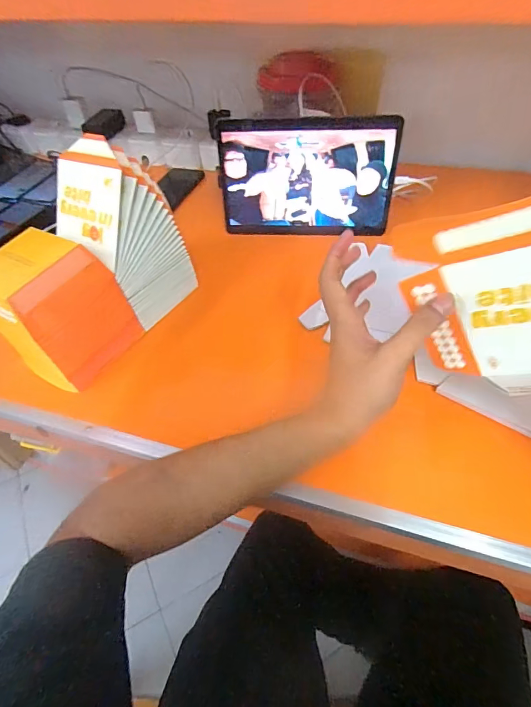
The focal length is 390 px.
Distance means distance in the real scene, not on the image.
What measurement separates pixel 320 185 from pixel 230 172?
0.441 ft

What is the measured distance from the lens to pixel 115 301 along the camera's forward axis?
0.45 meters

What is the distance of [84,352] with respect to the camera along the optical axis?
1.431ft

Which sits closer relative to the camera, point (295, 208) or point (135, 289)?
point (135, 289)

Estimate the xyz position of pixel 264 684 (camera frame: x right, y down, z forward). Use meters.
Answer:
(-0.002, 0.486, 0.579)

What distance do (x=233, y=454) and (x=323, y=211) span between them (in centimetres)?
43.5

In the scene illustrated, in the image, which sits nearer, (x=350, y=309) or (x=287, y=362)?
(x=350, y=309)

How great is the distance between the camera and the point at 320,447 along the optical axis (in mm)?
302

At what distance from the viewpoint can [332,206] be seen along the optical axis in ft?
1.98

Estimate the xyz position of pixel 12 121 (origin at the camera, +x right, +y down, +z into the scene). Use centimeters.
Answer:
(-54.6, -50.0, 85.1)

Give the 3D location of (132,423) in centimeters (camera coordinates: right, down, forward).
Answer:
(-15.4, 8.1, 45.8)

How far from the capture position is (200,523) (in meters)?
0.34

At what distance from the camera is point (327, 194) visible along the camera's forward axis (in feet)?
1.94

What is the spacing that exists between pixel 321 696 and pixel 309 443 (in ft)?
1.71

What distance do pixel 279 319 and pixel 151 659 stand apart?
1058 millimetres

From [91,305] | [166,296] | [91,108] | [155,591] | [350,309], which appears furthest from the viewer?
[155,591]

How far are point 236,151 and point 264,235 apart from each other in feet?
0.42

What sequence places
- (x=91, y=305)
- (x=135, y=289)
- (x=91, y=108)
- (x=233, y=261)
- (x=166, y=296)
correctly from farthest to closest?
(x=91, y=108) > (x=233, y=261) > (x=166, y=296) > (x=135, y=289) > (x=91, y=305)

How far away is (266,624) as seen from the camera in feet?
2.06

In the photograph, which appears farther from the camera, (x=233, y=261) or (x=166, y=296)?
(x=233, y=261)

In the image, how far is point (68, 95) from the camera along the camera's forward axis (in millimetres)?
832

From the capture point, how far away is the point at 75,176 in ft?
1.43

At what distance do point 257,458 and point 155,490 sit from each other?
3.66 inches
